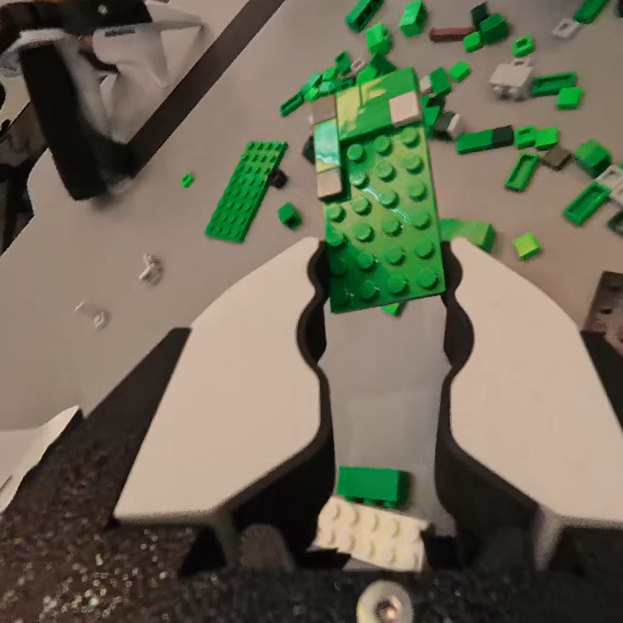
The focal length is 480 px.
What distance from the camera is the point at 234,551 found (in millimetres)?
70

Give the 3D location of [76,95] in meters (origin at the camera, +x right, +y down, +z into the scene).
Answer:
(-0.158, -0.152, 0.352)

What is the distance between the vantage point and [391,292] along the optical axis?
11.9 cm

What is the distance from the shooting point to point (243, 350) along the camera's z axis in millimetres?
92

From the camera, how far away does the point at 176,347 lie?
0.095 meters

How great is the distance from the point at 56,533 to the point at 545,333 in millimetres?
82

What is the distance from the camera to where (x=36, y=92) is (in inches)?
13.28

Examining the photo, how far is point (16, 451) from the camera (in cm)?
33.8

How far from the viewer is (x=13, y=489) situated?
0.342m

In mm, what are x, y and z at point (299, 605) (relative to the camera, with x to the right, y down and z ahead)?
(0, 30, 53)

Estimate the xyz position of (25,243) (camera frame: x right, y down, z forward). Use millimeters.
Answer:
(-249, -64, 473)

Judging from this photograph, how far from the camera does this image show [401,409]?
177mm

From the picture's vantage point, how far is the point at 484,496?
0.068 meters
